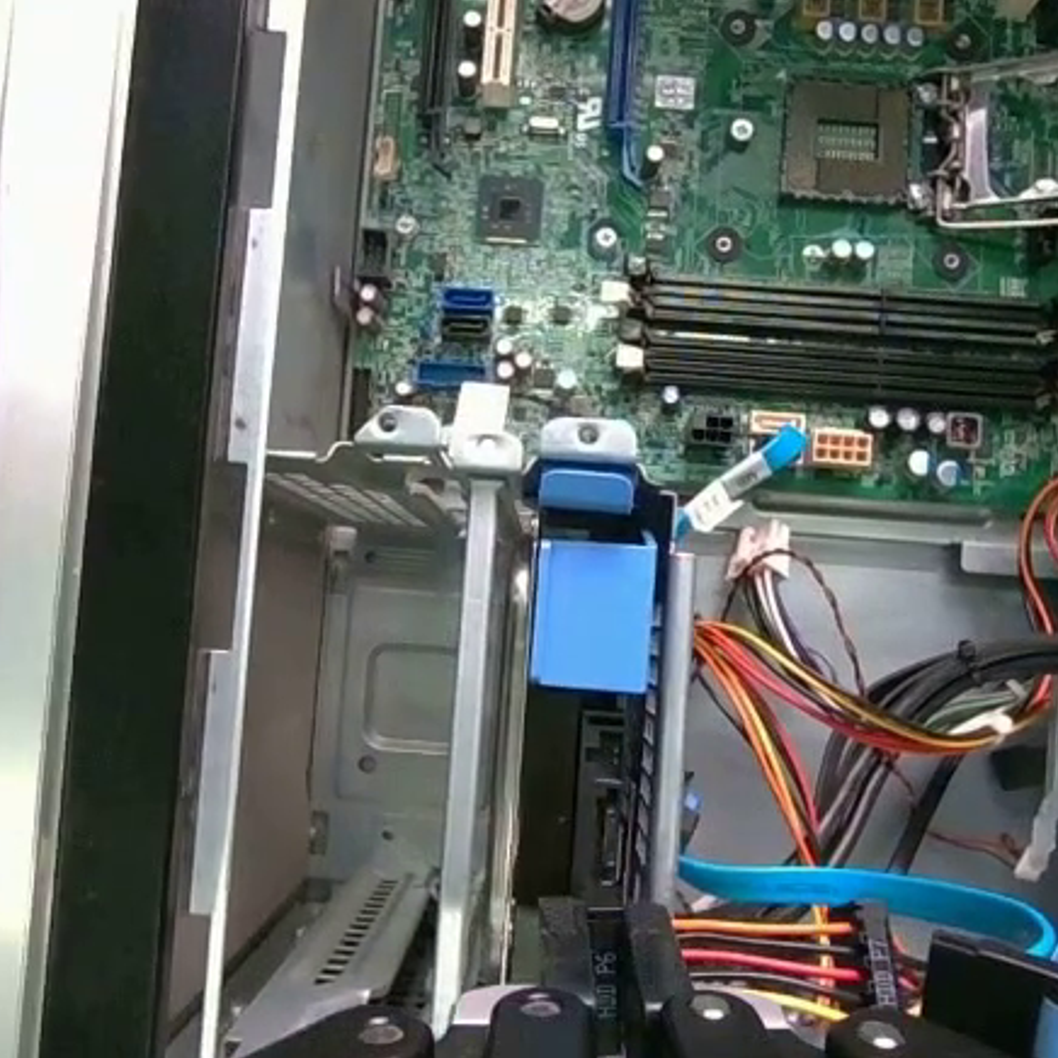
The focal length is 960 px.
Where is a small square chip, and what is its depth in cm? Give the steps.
Location: (508, 217)
Endpoints: (509, 175), (509, 243)
Size in the image = 243 - 175 = 68 px
Actual size ≈ 2.3 cm
Depth = focal length · actual size / size in the image = 960 · 2.3 / 68 = 32.5 cm
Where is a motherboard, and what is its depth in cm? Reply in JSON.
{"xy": [649, 188], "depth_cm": 32.3}
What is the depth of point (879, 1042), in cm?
10.4
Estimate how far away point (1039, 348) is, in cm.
31.1
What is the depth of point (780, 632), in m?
0.298
